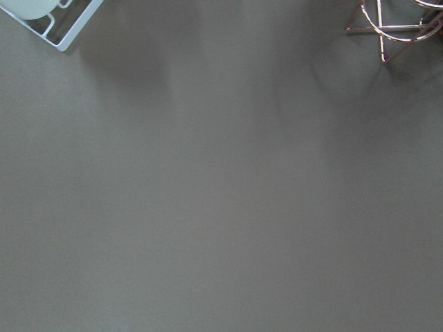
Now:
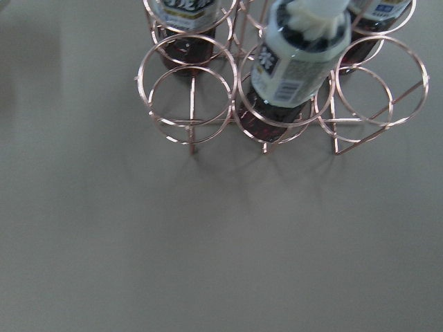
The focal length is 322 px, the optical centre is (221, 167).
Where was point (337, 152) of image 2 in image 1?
out of view
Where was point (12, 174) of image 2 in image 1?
[164, 106]
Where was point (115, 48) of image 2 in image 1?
out of view
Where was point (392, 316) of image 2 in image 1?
out of view
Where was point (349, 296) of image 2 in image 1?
out of view
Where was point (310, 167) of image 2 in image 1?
out of view
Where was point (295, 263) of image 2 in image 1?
out of view
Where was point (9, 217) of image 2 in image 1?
[164, 148]
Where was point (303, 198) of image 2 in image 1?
out of view
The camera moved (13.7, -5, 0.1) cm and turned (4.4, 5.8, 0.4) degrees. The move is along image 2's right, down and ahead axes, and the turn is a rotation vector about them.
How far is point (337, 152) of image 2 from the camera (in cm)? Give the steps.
Match in image 1: out of view, so can't triangulate
Estimated depth ≈ 39.3 cm
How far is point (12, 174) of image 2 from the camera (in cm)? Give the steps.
Match in image 1: (164, 106)
Lens distortion: small
Without the rotation = (164, 106) rotated by (-4.4, -5.8, -0.4) degrees = (130, 131)
Disparity in x = 130 - 12 = 118 px
Pixels from centre = 130 - 221 = -91 px
Depth = (focal length * move right - pixels from centre * move ahead) / disparity = (322 * 13.7 - (-91) * 0.1) / 118 = (4411.4 - (-9.1)) / 118 = 4420.5 / 118 = 37.5 cm
